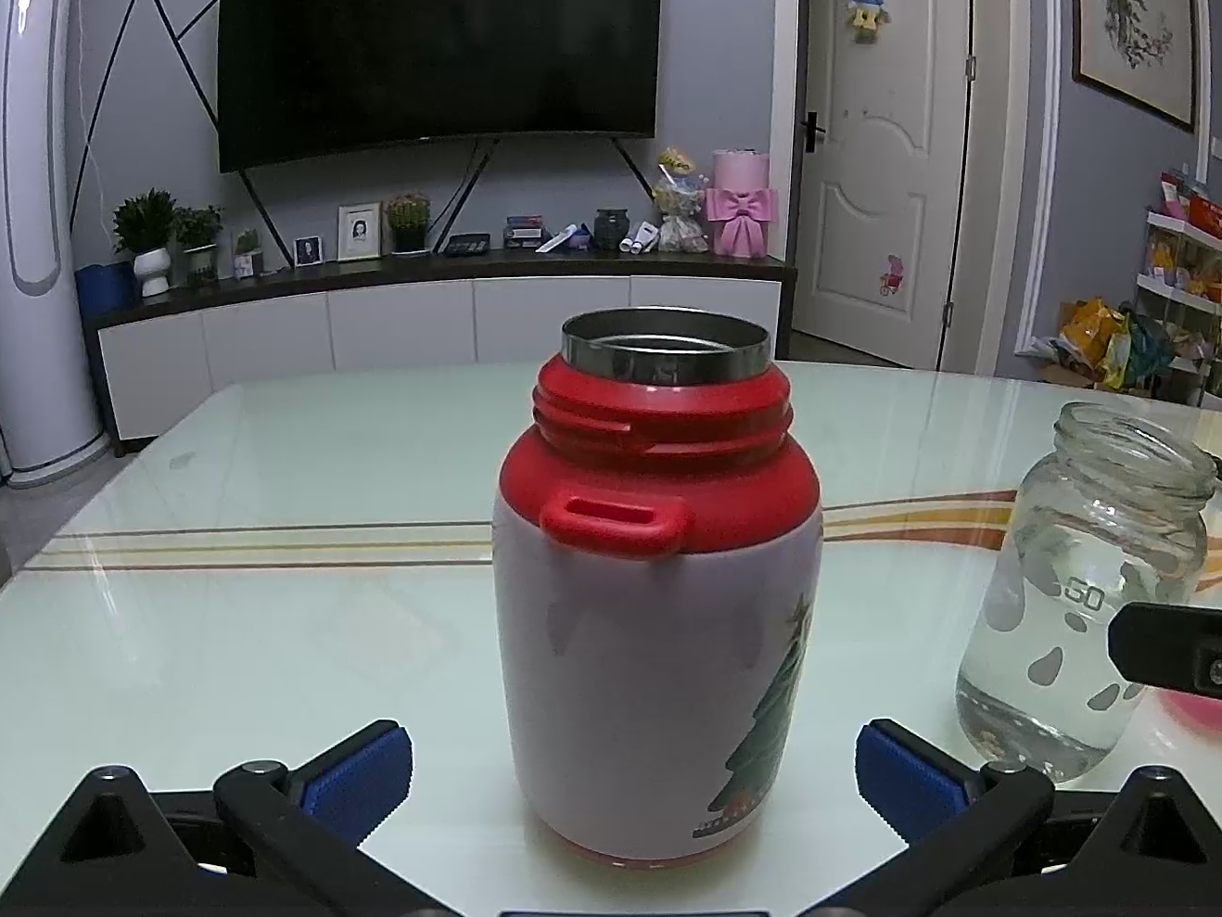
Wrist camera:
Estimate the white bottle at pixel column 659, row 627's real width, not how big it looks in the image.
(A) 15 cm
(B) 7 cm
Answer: B
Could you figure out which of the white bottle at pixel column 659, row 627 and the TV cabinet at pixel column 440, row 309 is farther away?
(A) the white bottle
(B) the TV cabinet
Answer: B
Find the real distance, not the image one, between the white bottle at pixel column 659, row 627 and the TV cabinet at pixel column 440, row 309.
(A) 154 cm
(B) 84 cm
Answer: A
